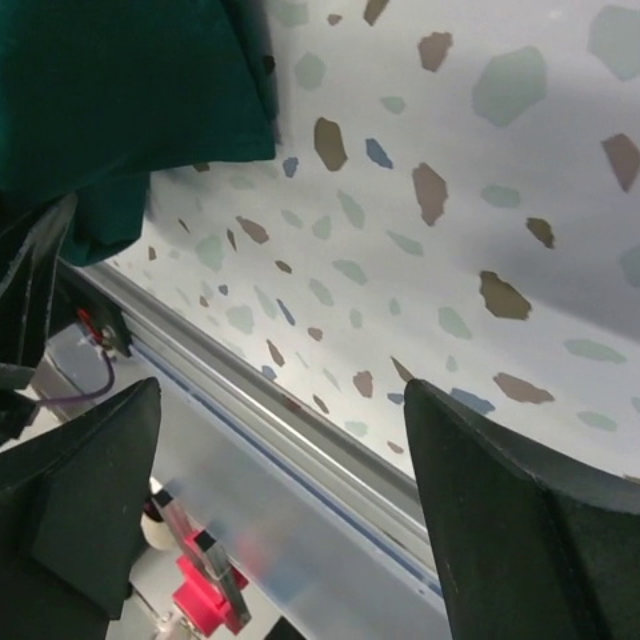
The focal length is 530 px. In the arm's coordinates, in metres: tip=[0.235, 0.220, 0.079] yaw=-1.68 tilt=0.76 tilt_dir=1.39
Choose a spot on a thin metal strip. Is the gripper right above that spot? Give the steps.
Thin metal strip: pixel (351, 472)
Going straight down, the gripper lands at: (424, 269)
Gap right in the picture ≈ -0.016 m
Gap up in the picture ≈ -0.181 m
Picture right, in the arm's axes = (cos(yaw), sin(yaw)) = (cos(-1.68), sin(-1.68)) = (-0.109, -0.994)
Picture up, in the arm's axes = (-sin(yaw), cos(yaw)) = (0.994, -0.109)
Move = gap right × picture right + gap up × picture up = -0.016 × (-0.109, -0.994) + (-0.181) × (0.994, -0.109) = (-0.178, 0.036) m
Target = tip + move = (0.235, 0.220) + (-0.178, 0.036) = (0.057, 0.256) m
Distance to move = √((-0.178)² + 0.036²) = 0.182 m
Lined up (within 0.02 m)? 0.182 ≥ 0.02, so no
